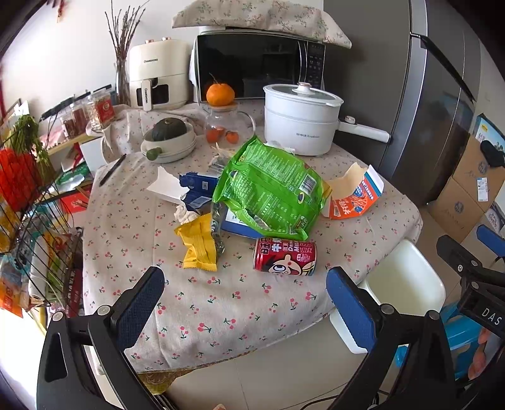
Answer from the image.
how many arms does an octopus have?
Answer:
an octopus has eight arms.
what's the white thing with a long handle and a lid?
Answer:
it's a lidded electric cooking pot.
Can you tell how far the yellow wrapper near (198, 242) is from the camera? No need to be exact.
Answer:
268 mm.
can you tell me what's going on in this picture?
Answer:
robot grippers are in front of a cluttered kitchen table with snack packages, a drink can and some appliances, next to a tall fridge.
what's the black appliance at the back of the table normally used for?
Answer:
heating up food
